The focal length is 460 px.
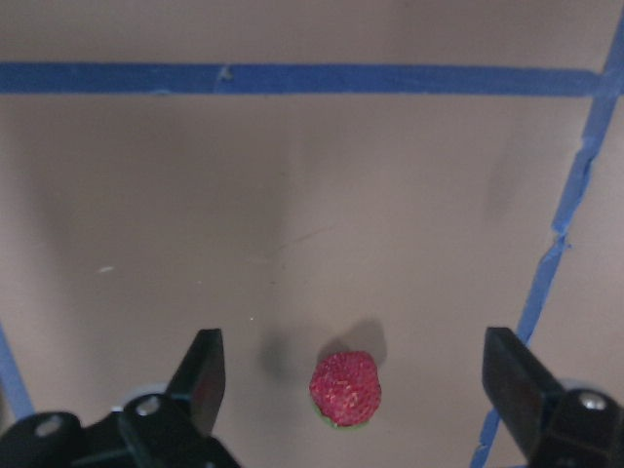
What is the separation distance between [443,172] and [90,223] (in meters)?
0.13

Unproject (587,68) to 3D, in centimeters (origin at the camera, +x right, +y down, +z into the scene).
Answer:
(9.6, -5.9, 16.2)

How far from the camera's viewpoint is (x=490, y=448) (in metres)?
0.27

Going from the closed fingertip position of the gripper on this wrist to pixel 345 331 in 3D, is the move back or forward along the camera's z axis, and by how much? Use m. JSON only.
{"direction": "forward", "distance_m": 0.049}

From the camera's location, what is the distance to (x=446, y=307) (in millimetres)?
208

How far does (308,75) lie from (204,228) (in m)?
0.07

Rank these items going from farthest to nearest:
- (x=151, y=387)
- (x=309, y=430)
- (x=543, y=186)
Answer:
(x=309, y=430) → (x=151, y=387) → (x=543, y=186)

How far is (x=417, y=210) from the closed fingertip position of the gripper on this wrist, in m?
0.06

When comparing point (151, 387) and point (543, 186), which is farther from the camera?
point (151, 387)

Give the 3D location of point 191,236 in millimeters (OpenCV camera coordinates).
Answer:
(-49, 1, 174)

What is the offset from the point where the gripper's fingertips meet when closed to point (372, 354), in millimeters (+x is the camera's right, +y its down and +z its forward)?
(14, 19, 58)

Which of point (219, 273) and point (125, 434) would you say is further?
point (219, 273)

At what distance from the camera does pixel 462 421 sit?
9.88 inches

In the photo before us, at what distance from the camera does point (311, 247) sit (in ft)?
0.60

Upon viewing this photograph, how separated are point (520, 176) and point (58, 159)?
17.0cm

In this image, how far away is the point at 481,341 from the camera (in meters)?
0.22

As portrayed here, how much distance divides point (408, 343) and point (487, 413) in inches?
3.03

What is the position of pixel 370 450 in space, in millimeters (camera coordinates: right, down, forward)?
(28, 121, 253)

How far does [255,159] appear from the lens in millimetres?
163

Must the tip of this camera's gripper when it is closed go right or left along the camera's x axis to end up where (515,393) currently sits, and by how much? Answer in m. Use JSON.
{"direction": "right", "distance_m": 0.041}

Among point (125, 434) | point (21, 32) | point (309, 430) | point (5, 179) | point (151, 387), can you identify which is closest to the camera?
point (125, 434)

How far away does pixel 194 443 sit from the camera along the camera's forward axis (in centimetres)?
8.2

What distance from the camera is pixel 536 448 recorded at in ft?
0.26

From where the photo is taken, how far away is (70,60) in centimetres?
14.0

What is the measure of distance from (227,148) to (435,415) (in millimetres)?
181

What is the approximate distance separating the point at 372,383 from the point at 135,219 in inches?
4.64

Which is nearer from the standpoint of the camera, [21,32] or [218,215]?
[21,32]
